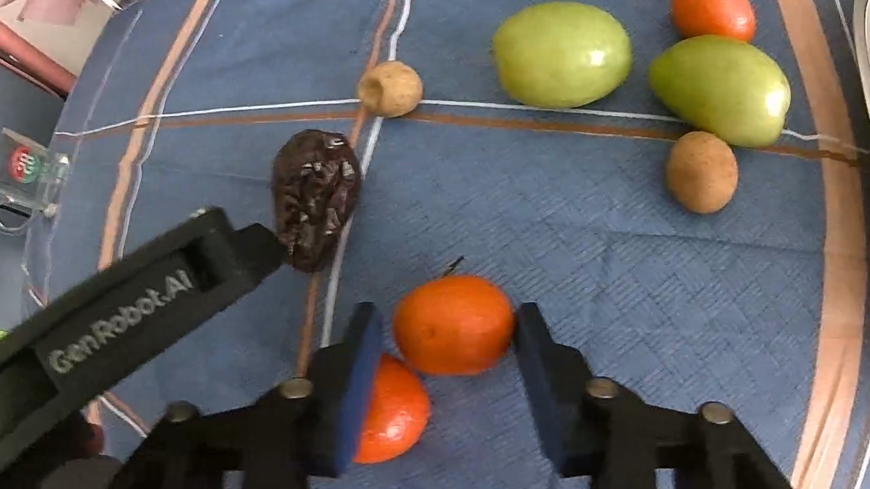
Asked to hand over the right-hand one of the two as seen in the picture, which would you give, the orange located at (454,326) or the wrinkled dark date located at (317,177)?
Answer: the orange
To make the wrinkled dark date bump the orange located at (454,326) by a sideways shove, should the shove go leftward or rightward, as the camera sees it?
Answer: rightward
